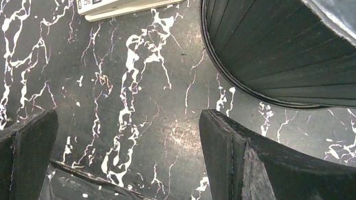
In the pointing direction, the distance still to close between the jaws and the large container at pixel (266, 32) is 1.5 centimetres.
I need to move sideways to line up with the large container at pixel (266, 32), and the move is 6.6 centimetres to the right.
